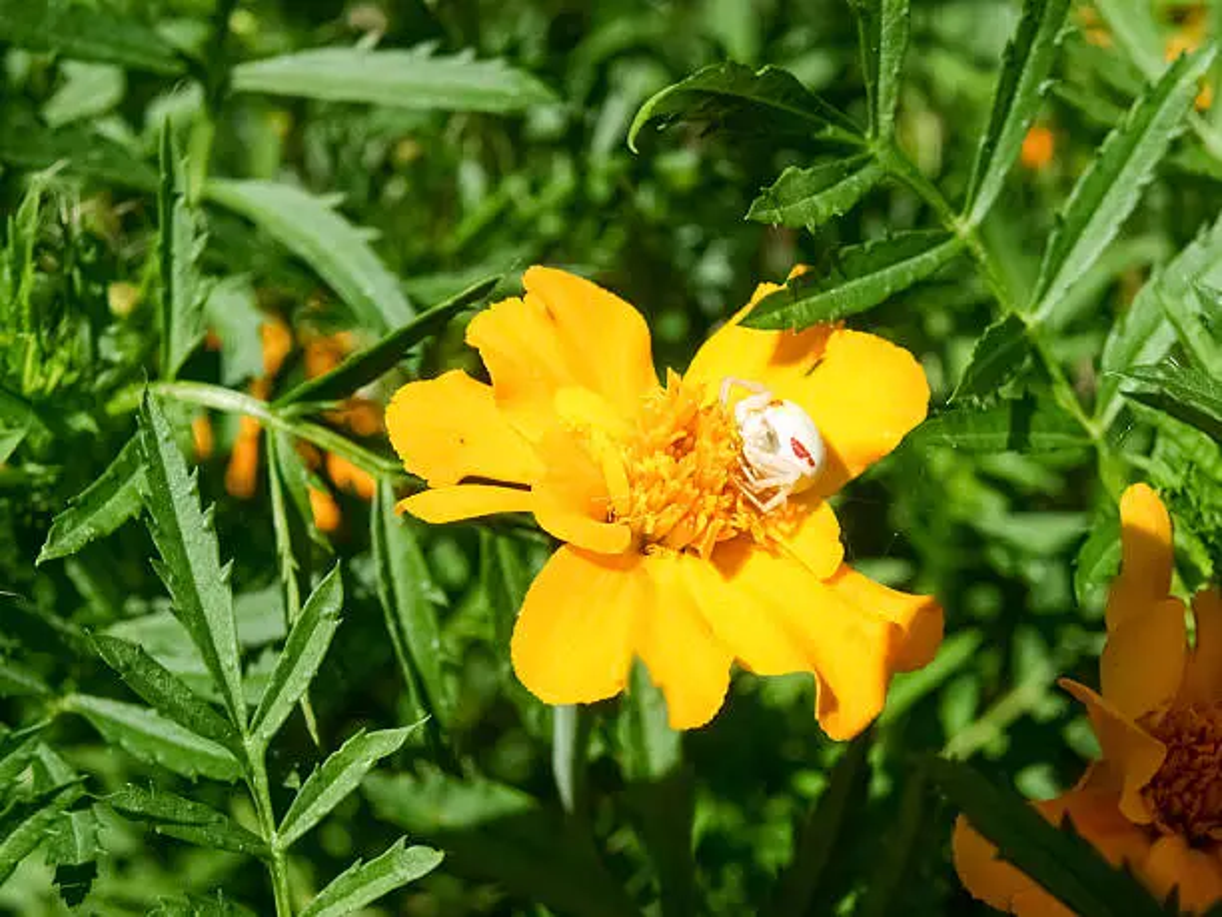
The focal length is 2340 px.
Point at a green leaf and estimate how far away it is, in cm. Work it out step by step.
Pixel: (192, 558)
Edges: (144, 398), (240, 726)
Apparent span = sqrt((240 - 144)^2 + (726 - 398)^2) = 342 px
Actual span: about 2.4 cm
Depth = focal length * actual span / apparent span = 2340 * 2.4 / 342 = 16.4 cm
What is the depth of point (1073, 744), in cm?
23.0
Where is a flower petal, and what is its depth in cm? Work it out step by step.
Pixel: (817, 634)
Edges: (737, 540), (881, 708)
Apparent span = sqrt((881 - 737)^2 + (708 - 540)^2) = 221 px
Actual span: about 1.6 cm
Depth = focal length * actual span / apparent span = 2340 * 1.6 / 221 = 16.9 cm
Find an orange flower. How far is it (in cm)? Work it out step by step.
Pixel: (677, 500)
Edges: (410, 384), (937, 636)
Apparent span = sqrt((937 - 410)^2 + (636 - 384)^2) = 584 px
Actual span: about 4.4 cm
Depth = focal length * actual span / apparent span = 2340 * 4.4 / 584 = 17.6 cm
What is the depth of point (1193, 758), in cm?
16.8
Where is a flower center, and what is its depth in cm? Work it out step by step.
Pixel: (691, 476)
Edges: (649, 396), (723, 540)
Apparent span = sqrt((723 - 649)^2 + (540 - 396)^2) = 162 px
Actual span: about 1.2 cm
Depth = focal length * actual span / apparent span = 2340 * 1.2 / 162 = 17.3 cm
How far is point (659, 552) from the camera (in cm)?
17.5
